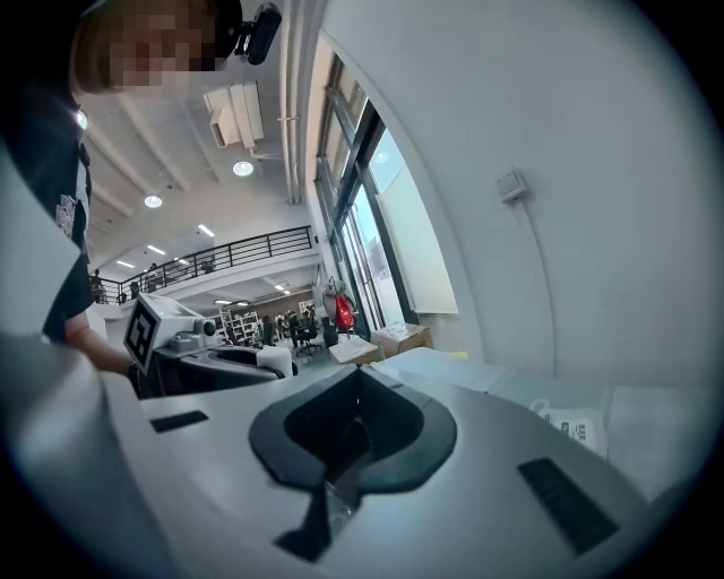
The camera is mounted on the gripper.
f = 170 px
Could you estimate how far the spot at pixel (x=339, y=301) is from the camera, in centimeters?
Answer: Approx. 304.6 centimeters.
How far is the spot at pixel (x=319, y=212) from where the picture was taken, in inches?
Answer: Approx. 166.4 inches.
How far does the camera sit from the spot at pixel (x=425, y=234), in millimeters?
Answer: Approx. 1266 millimeters.
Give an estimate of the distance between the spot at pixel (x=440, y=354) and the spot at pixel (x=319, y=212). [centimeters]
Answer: Approx. 444.5 centimeters.
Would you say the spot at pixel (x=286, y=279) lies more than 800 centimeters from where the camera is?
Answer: No.
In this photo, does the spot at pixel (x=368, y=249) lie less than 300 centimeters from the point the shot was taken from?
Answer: Yes.
